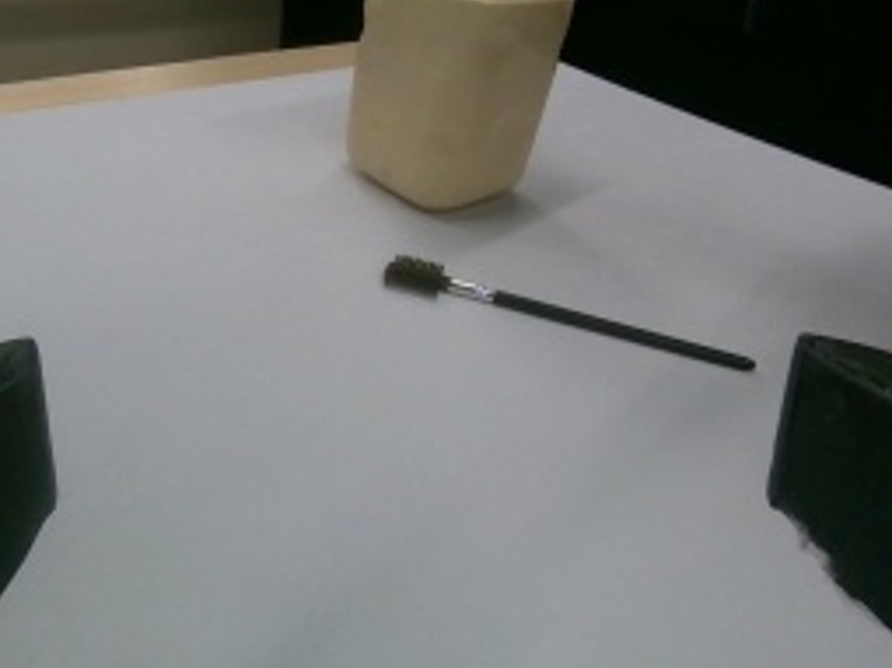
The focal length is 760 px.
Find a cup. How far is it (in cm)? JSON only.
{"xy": [456, 78], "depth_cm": 35.1}
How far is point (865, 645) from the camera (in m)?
0.21
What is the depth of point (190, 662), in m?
0.18
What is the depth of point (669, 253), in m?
0.40
